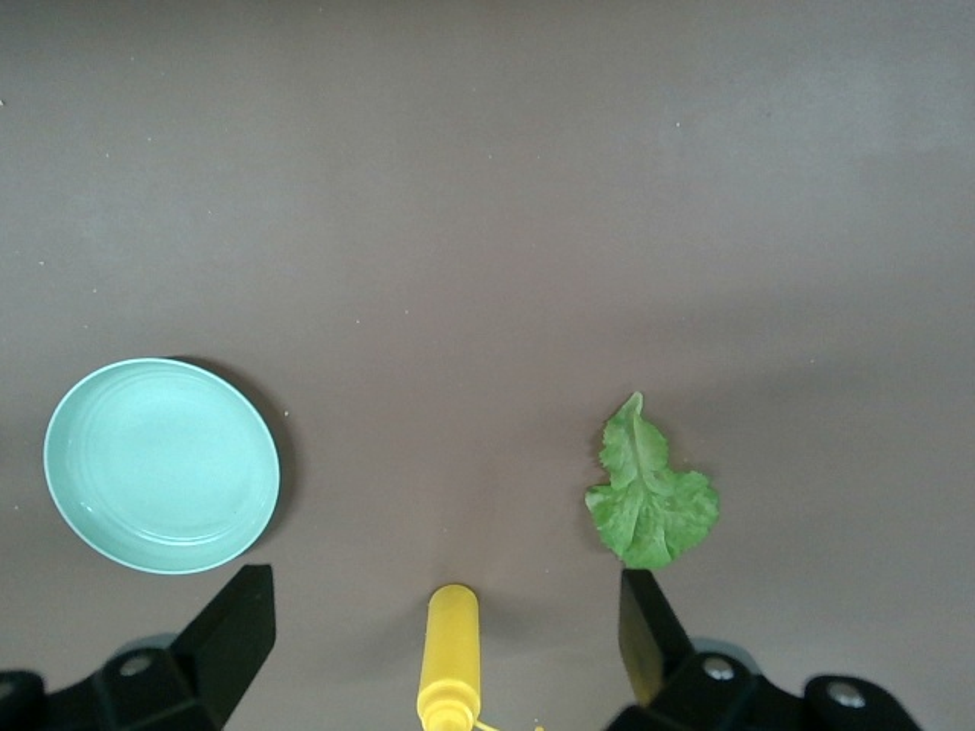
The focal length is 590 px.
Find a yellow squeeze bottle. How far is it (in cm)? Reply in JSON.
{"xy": [448, 701], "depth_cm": 42.6}
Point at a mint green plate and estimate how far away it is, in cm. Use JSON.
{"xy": [160, 457], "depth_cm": 52.5}
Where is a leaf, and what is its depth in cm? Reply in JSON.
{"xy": [655, 510], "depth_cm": 55.1}
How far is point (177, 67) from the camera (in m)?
0.47
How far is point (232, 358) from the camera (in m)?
0.52
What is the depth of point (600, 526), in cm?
54.0
